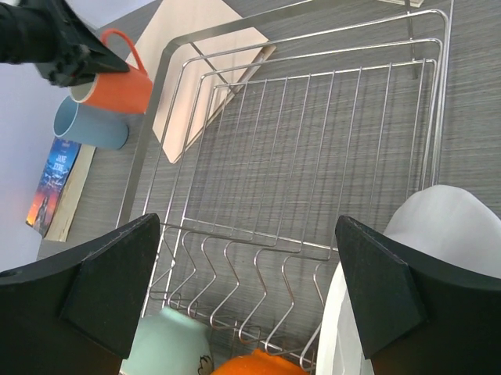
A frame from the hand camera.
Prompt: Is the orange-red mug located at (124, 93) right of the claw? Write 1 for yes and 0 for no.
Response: 0

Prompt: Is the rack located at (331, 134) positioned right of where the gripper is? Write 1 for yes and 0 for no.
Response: 1

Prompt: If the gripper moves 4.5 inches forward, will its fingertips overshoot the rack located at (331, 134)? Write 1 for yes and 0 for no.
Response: 0

